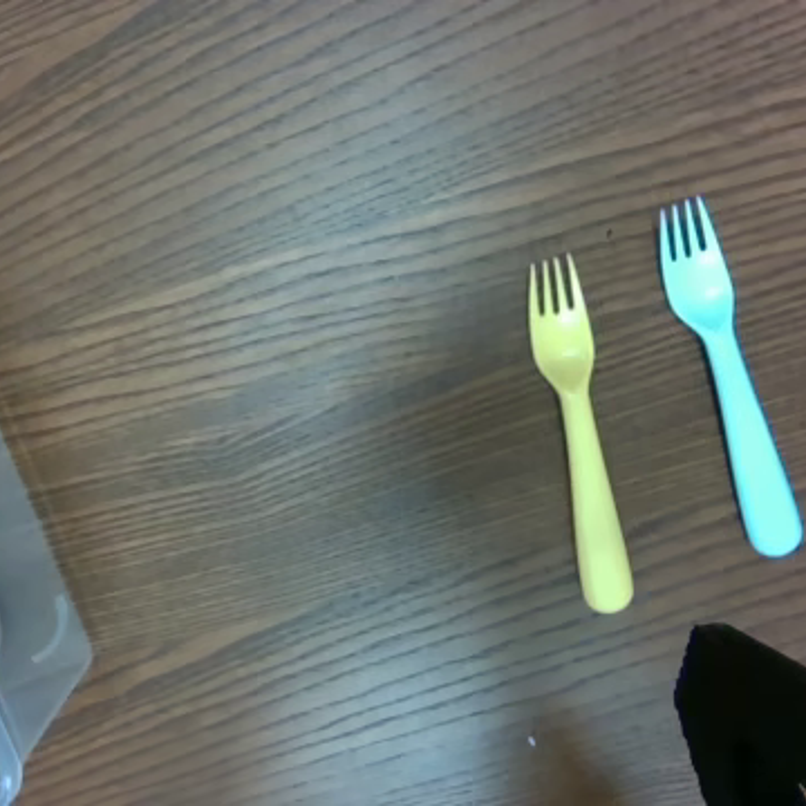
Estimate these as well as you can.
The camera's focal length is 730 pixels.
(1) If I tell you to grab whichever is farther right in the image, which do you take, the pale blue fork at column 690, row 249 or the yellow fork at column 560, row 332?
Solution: the pale blue fork
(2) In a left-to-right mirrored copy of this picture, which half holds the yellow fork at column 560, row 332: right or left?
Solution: left
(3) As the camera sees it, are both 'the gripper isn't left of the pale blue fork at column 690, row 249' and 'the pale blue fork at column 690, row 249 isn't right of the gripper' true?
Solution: no
